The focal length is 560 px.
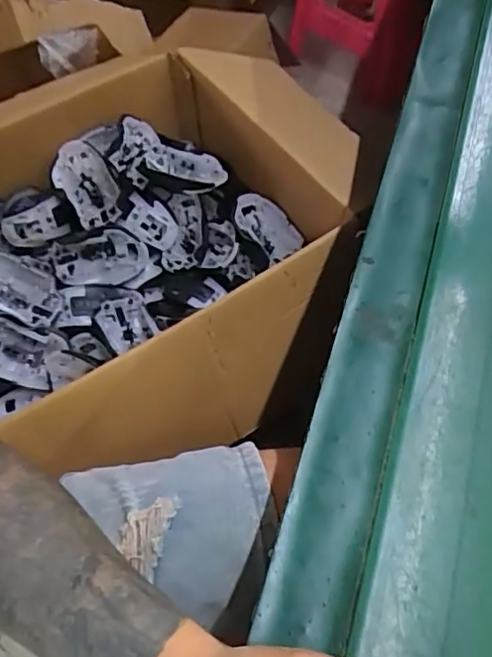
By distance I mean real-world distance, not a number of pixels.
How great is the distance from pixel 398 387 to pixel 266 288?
0.782 ft

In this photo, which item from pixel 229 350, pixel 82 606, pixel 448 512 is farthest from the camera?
pixel 229 350

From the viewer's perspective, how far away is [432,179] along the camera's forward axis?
46.2 centimetres

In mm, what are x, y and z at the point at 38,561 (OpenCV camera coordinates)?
(-113, 127, 295)

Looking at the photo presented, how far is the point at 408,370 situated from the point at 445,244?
0.116 m

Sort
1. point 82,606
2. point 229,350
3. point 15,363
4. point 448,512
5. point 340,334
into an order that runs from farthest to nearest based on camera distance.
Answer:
1. point 15,363
2. point 229,350
3. point 340,334
4. point 448,512
5. point 82,606

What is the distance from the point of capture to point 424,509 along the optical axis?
1.075 ft

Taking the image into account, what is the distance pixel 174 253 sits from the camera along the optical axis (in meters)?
0.749

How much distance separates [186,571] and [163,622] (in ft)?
0.369

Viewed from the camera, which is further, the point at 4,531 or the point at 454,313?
the point at 454,313

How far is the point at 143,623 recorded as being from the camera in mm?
268

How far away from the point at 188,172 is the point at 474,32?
1.191 feet

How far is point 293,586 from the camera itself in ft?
0.979

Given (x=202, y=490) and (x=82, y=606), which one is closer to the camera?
(x=82, y=606)

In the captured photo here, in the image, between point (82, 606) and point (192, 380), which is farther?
point (192, 380)

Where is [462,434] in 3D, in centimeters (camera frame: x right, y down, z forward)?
(14.3, 7.0, 35.6)

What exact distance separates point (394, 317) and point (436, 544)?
0.519 ft

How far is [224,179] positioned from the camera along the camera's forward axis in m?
0.738

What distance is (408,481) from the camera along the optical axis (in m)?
0.338

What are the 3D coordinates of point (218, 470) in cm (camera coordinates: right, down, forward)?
(-2.1, 11.0, 41.8)

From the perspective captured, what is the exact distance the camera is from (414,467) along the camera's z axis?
1.125ft

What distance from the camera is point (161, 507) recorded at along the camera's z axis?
394mm

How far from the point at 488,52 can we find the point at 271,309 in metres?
0.324
